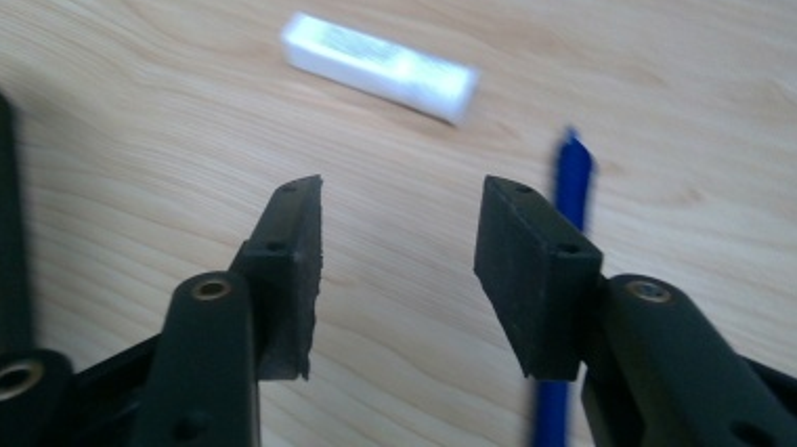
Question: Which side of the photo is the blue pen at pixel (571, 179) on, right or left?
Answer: Right

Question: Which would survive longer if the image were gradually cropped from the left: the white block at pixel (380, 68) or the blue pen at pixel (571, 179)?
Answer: The blue pen

